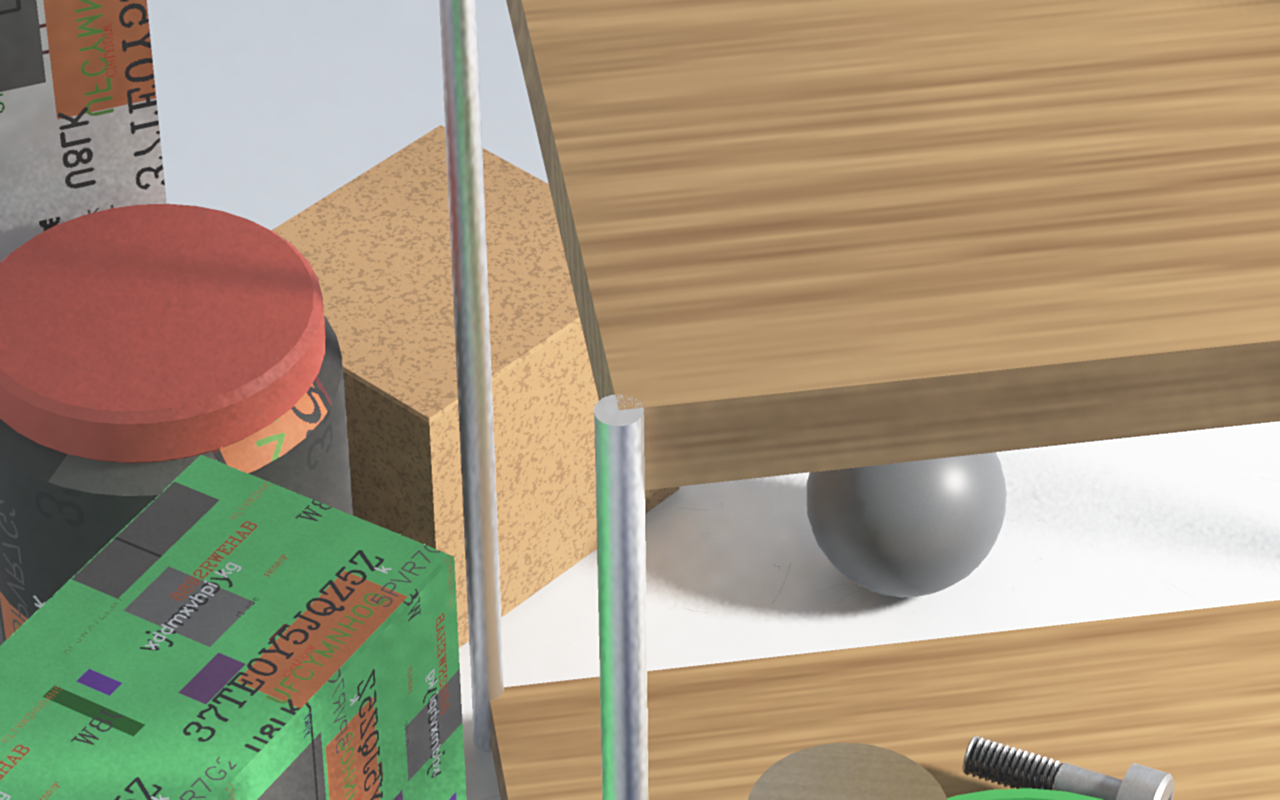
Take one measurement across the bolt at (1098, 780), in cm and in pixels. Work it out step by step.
True span ≈ 5.1 cm
Edges: (964, 757), (1173, 793)
Apparent span = √((1173 − 964)² + (793 − 757)²) = 212 px
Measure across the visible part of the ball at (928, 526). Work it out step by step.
True span ≈ 4.8 cm
Edges: (816, 539), (1003, 519)
Apparent span = √((1003 − 816)² + (539 − 519)²) = 188 px
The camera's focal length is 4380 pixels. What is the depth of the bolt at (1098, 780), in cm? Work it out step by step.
Depth = focal length × true span ÷ apparent span = 4380 × 5.1 ÷ 212 = 105.4 cm
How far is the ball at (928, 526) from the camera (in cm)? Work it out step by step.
Depth = focal length × true span ÷ apparent span = 4380 × 4.8 ÷ 188 = 111.8 cm
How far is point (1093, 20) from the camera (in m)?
0.797
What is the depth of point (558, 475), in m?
1.115
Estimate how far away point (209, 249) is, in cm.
101.6
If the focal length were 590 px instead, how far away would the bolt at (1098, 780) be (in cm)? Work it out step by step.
Depth = focal length × true span ÷ apparent span = 590 × 5.1 ÷ 212 = 14.2 cm
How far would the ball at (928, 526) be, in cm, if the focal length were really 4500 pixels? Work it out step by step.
Depth = focal length × true span ÷ apparent span = 4500 × 4.8 ÷ 188 = 114.9 cm
